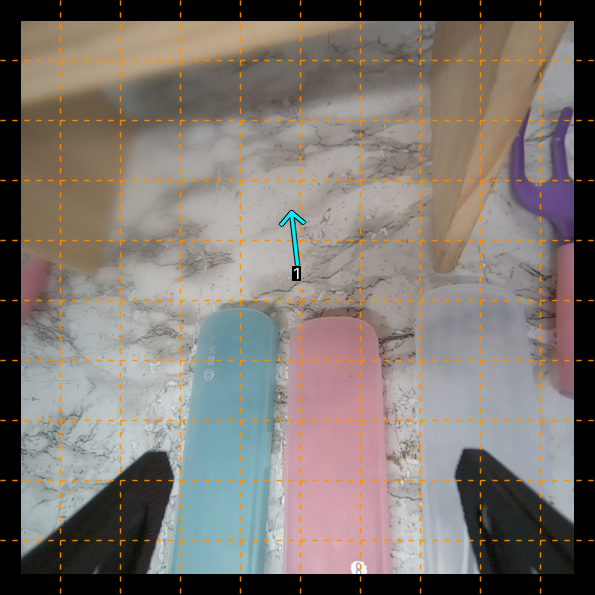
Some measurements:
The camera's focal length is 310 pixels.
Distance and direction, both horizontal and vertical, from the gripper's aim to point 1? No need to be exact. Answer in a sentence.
That's 21 mm left and 17 mm up.

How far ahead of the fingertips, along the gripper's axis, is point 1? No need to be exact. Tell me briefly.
About 258 mm, forward only.

